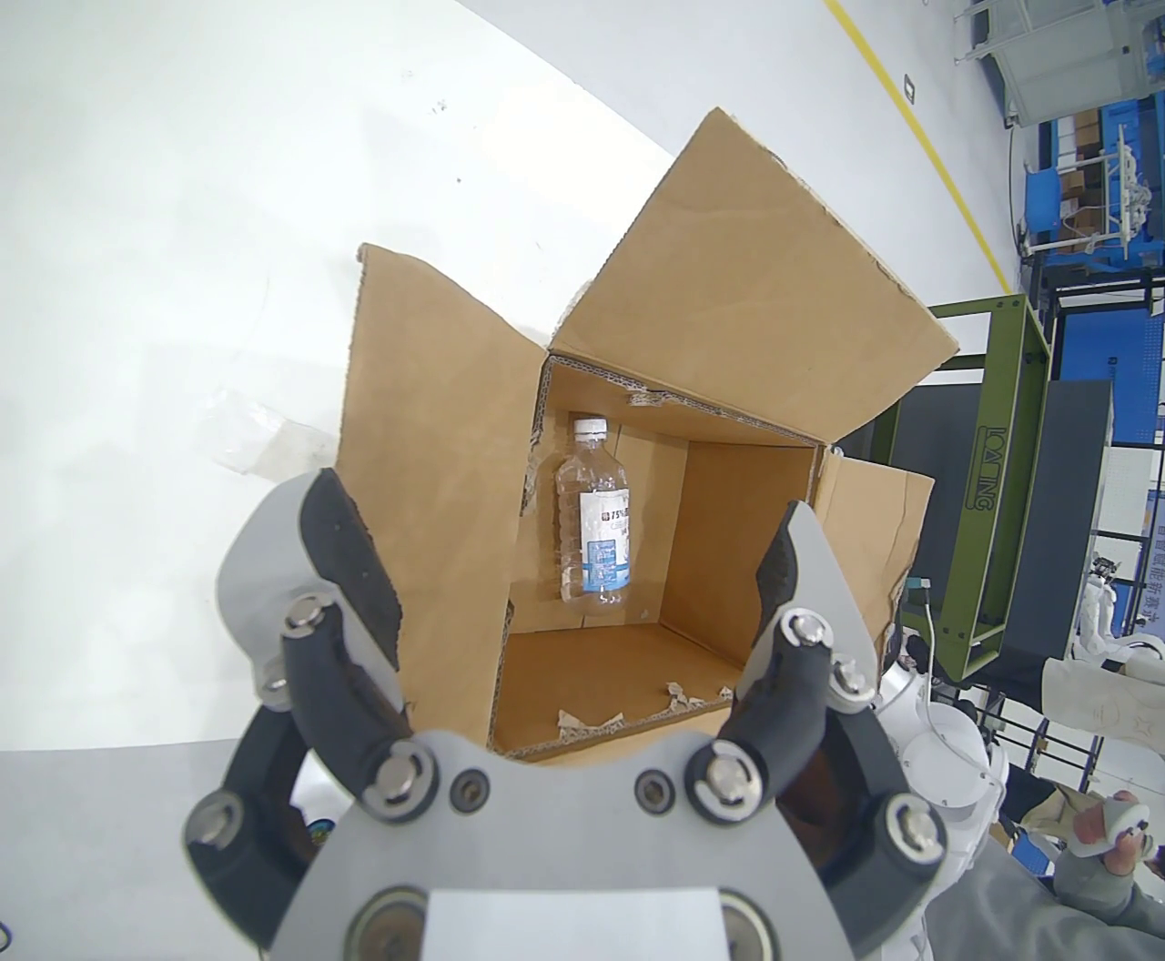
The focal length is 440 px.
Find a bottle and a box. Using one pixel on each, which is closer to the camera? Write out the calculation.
Bottle: at (592, 481), depth ≈ 40.0 cm
Box: at (738, 331), depth ≈ 24.9 cm
Compare the depths: 24.9 < 40.0
Closer: box
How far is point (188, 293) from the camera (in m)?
0.262
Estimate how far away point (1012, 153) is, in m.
3.204
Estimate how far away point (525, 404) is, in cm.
19.7
